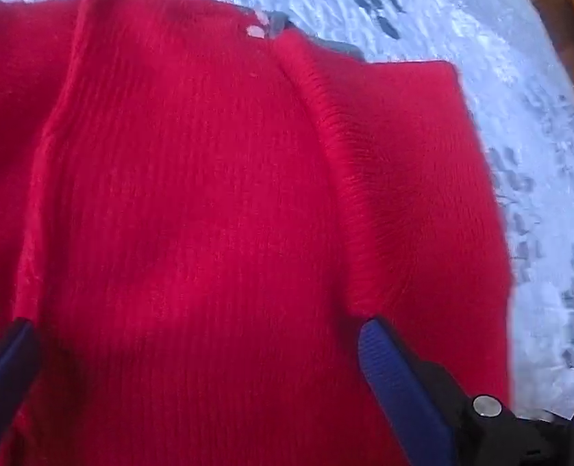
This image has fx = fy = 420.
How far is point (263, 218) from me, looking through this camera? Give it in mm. 148 millimetres
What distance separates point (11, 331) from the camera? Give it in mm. 86 millimetres
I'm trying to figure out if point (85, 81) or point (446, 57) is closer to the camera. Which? point (85, 81)
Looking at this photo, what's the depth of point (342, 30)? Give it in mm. 300 millimetres
